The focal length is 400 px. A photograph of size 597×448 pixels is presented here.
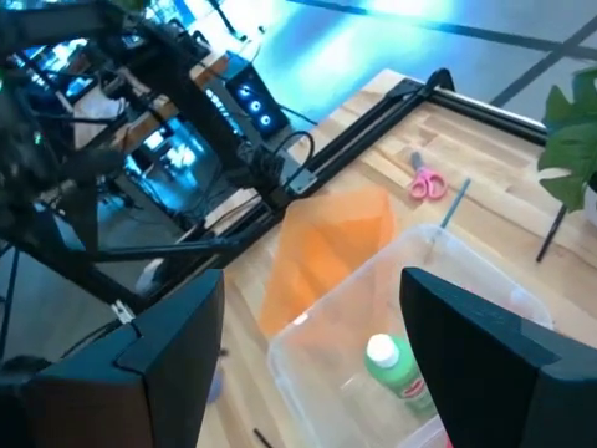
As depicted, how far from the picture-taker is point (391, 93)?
0.884 meters

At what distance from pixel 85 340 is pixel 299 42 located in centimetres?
322.4

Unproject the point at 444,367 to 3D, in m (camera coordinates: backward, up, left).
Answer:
(-0.086, -0.030, -0.031)

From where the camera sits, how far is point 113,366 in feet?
0.189

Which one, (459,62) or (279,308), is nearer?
(279,308)

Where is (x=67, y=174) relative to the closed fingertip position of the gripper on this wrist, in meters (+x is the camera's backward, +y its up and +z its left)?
(-0.303, 0.069, 0.248)

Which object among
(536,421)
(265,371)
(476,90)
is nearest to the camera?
(536,421)

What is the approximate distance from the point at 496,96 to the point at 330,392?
191.3 centimetres

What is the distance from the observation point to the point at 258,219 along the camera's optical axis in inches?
33.99

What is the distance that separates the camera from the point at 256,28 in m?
4.228

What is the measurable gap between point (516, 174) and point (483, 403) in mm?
655

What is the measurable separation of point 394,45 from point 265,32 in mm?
1745

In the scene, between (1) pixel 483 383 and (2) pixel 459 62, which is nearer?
(1) pixel 483 383

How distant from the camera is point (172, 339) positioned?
0.219ft

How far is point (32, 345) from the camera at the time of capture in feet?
8.504

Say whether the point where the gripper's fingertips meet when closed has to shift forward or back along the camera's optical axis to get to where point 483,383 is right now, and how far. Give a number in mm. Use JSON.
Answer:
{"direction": "back", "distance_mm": 36}

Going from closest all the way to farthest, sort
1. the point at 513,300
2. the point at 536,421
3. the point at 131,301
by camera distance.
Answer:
the point at 536,421 → the point at 513,300 → the point at 131,301

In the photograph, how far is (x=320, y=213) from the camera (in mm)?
752

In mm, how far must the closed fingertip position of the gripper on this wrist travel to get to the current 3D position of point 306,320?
389

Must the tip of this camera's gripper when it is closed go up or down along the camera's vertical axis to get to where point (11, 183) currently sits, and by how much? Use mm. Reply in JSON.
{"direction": "up", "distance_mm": 60}

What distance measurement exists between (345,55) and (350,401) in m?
2.874

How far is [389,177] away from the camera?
0.769 m

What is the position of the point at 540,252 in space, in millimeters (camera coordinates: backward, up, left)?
(-550, -37, -322)

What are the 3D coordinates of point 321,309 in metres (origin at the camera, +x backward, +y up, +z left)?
(-0.487, -0.102, -0.027)

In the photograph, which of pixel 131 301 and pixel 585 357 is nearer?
pixel 585 357

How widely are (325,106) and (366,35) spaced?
0.767 m

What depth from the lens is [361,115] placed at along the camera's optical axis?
916 millimetres
